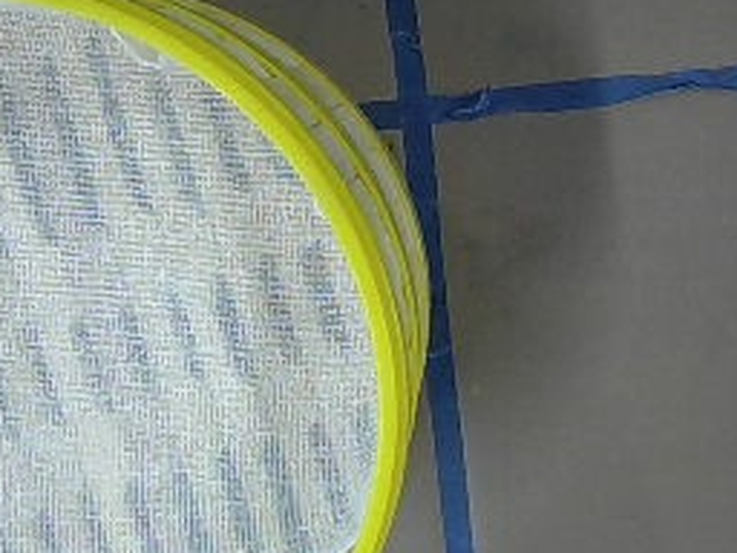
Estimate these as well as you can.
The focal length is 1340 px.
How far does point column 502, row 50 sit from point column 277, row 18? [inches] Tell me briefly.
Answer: Just about 3.0 in.
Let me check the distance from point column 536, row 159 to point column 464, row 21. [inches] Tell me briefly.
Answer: Around 2.1 in, point to point.
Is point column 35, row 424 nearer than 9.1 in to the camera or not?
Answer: No.
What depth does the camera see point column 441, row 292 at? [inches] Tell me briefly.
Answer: About 18.2 in.
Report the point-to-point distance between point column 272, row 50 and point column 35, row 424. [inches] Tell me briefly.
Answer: Around 5.1 in.
